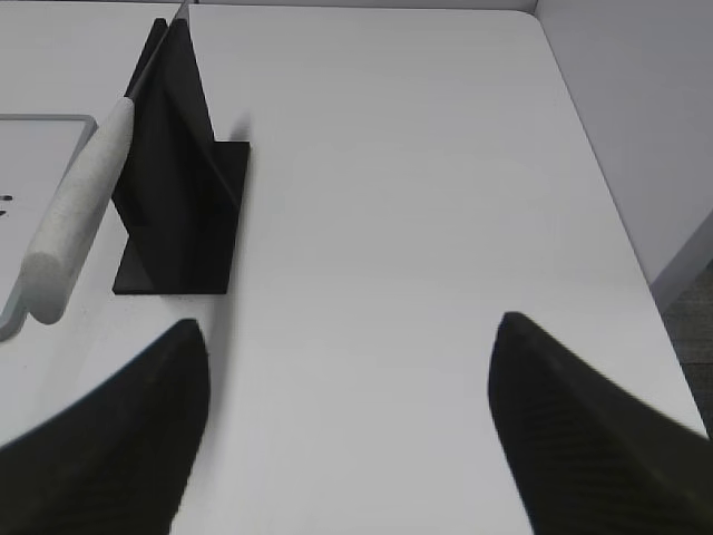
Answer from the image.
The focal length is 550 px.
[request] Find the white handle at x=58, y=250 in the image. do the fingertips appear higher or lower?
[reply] Lower
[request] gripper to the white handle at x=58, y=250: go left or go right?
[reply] Left
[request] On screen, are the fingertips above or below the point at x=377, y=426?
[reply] Above
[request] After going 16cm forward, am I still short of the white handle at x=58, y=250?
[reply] No
